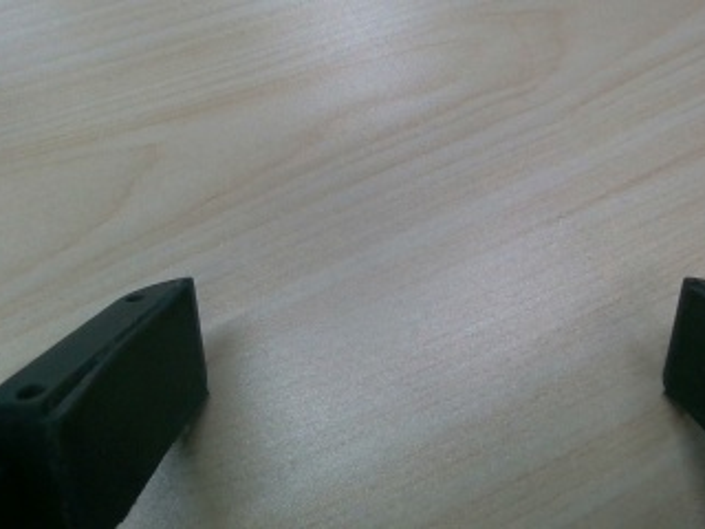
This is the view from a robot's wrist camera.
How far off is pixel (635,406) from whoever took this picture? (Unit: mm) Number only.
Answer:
120
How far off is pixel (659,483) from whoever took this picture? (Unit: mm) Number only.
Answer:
112
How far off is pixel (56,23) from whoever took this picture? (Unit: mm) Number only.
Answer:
187
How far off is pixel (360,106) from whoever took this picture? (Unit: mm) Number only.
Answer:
162
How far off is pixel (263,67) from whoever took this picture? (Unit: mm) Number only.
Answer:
172
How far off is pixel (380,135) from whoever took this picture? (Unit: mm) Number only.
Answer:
157
